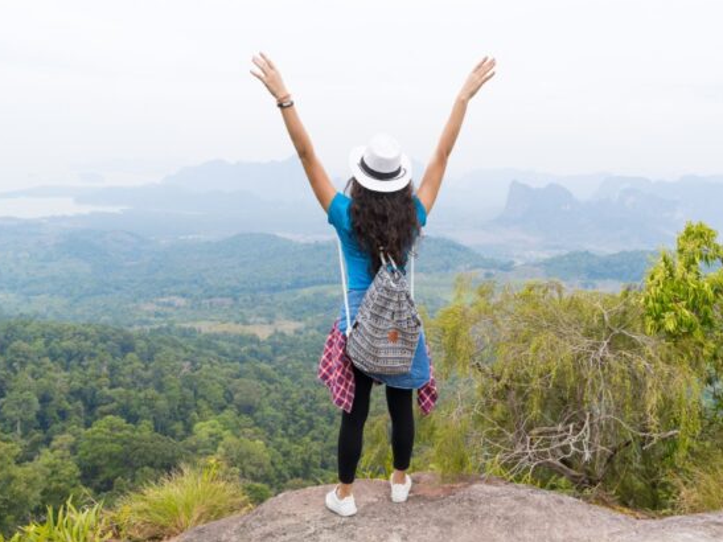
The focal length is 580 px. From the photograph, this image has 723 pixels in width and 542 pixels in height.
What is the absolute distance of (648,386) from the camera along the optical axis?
363 centimetres

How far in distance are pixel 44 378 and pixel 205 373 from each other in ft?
38.8

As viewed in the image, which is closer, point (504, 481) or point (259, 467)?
point (504, 481)

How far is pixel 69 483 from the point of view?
21412 millimetres

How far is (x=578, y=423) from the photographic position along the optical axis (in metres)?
4.12

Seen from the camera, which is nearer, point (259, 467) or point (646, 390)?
point (646, 390)

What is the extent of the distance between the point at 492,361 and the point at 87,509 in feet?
9.78

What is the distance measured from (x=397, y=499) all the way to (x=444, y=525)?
277 millimetres

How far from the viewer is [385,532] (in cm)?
230

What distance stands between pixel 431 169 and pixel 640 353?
2493mm

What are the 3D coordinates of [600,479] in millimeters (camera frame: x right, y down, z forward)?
(1722, 1498, 4128)

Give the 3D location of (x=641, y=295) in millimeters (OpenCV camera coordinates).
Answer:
(1996, 174, 4081)

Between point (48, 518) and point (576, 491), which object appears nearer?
point (48, 518)

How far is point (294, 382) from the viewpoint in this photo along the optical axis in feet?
168

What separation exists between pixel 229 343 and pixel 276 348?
5.89 m

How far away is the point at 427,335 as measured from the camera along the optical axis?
16.0 feet

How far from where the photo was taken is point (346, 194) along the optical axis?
86.3 inches

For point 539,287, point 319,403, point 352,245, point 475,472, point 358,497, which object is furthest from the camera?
point 319,403

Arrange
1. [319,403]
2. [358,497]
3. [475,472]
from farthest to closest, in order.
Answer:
[319,403], [475,472], [358,497]

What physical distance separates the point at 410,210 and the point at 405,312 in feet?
1.25

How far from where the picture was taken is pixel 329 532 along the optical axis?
233 cm

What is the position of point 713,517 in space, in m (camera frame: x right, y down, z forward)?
(1.44, 1.01, 2.33)

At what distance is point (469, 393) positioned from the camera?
14.5 feet
